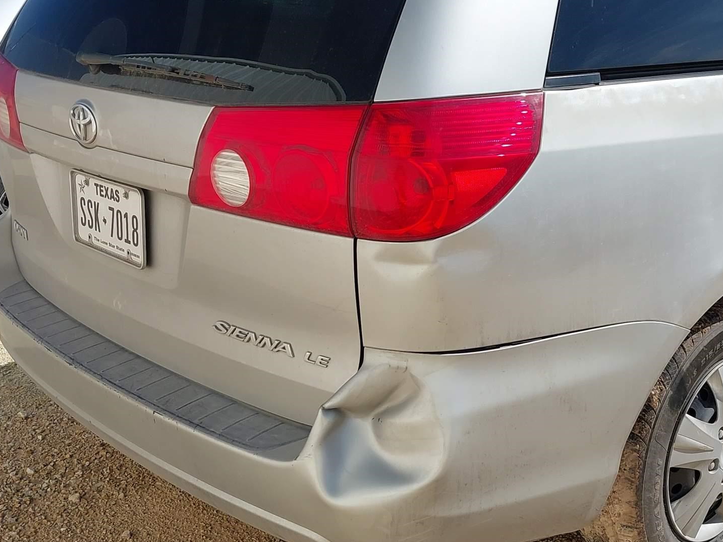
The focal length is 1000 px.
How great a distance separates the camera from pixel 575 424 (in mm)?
1926

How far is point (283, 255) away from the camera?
1844 mm

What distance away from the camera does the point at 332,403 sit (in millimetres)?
1806

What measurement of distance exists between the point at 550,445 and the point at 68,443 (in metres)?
1.91

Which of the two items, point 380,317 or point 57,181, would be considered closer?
point 380,317

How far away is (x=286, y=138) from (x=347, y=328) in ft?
1.17

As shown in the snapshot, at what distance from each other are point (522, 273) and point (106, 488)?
175 centimetres

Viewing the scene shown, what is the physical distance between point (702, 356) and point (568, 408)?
0.45 meters

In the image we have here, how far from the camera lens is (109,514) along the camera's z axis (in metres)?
2.88

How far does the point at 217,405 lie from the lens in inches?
79.6

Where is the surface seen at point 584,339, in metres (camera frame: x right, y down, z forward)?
(0.43, 0.13, 1.89)

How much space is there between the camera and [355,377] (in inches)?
70.5

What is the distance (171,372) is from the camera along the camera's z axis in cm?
216

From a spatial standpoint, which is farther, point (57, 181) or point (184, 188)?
point (57, 181)

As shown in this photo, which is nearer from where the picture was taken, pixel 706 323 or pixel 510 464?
pixel 510 464

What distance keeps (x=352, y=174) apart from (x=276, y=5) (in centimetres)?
43

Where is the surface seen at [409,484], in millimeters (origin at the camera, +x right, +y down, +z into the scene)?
(86, 381, 1762)

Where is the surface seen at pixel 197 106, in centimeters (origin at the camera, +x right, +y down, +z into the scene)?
(-31, -32, 194)

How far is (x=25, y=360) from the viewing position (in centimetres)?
253

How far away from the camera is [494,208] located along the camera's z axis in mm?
1735

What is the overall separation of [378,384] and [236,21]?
2.55 feet
